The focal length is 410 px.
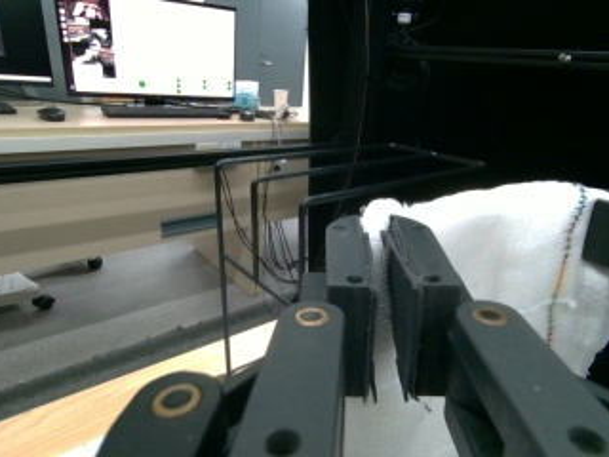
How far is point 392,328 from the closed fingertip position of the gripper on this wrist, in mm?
24

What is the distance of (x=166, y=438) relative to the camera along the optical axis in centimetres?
5.1

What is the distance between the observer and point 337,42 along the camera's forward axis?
1319 millimetres

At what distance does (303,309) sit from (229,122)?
1525 mm

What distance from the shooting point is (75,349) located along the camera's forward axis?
1.44 m

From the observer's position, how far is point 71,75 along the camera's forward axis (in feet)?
4.82

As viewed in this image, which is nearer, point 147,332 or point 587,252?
point 587,252

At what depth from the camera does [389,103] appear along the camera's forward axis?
1.44m

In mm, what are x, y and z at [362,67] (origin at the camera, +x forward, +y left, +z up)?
(1321, -189, 519)

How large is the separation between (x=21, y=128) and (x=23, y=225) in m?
0.28

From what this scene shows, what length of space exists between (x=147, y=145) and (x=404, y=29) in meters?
0.90

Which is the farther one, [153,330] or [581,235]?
[153,330]

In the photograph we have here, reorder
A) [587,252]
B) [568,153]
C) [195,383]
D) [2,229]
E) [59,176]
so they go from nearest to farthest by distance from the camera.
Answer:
[195,383]
[587,252]
[59,176]
[568,153]
[2,229]

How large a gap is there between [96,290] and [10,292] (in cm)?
29.6

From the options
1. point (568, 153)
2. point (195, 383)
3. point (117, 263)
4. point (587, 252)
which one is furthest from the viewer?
point (117, 263)

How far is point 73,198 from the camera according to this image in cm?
128.8

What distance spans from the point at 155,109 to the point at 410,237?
5.249 ft

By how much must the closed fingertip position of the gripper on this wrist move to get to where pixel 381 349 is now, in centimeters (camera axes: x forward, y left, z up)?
(-1.1, -0.2, -2.2)

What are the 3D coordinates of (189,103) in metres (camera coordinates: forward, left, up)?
(1.720, 0.467, 0.510)

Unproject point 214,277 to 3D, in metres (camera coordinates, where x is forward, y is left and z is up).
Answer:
(1.936, 0.413, -0.224)

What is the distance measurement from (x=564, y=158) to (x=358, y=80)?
66.3cm

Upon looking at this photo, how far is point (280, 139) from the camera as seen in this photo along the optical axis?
5.342ft

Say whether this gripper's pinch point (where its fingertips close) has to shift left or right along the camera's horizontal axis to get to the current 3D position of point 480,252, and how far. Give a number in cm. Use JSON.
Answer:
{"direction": "right", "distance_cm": 3.6}

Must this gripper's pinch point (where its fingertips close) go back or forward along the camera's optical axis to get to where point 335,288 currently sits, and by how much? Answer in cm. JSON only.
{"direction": "back", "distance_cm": 3.2}

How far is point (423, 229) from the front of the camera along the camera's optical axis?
0.324 feet

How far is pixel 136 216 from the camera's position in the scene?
141.3 cm

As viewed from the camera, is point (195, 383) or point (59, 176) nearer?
point (195, 383)
